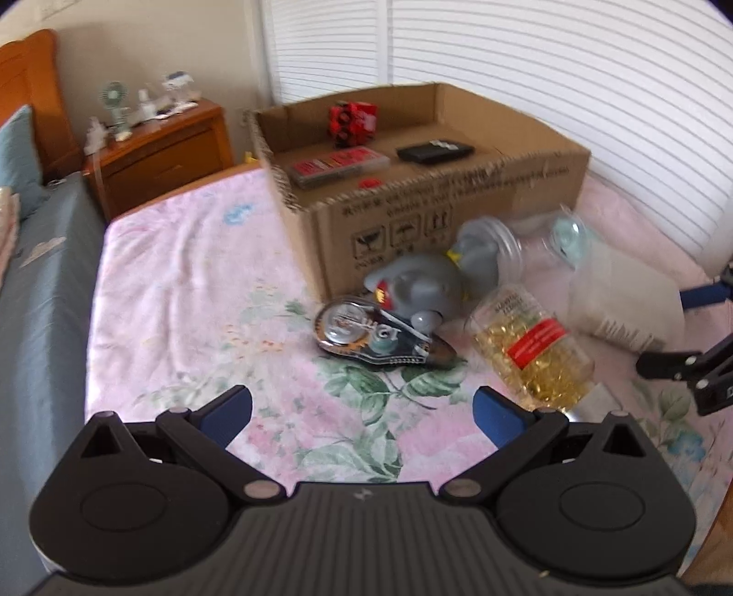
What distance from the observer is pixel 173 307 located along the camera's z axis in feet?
0.76

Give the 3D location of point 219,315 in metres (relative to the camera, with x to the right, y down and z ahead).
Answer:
(-0.099, 0.005, 0.223)

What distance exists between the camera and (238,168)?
376 mm

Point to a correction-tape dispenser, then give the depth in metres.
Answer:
[376, 339], 0.192 metres

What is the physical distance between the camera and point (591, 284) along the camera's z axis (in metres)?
0.18

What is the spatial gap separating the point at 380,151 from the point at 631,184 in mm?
408

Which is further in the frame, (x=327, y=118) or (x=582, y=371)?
(x=327, y=118)

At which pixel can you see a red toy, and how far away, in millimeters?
(353,118), 331 millimeters

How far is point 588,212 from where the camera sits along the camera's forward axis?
0.29 meters

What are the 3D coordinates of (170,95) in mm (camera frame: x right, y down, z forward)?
(-691, -767, 912)

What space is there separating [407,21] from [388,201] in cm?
67.5

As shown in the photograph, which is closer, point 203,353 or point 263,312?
point 203,353

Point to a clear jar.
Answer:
(495,248)

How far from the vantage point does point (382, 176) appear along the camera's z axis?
0.969 ft

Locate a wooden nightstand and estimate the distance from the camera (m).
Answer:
(161, 151), 0.827 m

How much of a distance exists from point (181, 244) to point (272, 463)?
0.22 metres

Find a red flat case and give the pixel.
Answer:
(339, 165)

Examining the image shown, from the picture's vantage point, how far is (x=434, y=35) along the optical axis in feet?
1.71

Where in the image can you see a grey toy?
(422, 284)

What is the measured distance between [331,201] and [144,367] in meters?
0.16

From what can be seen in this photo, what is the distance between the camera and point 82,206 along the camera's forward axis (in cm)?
65.3

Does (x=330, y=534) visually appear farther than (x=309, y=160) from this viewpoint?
No

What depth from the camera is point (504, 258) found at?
0.18 meters
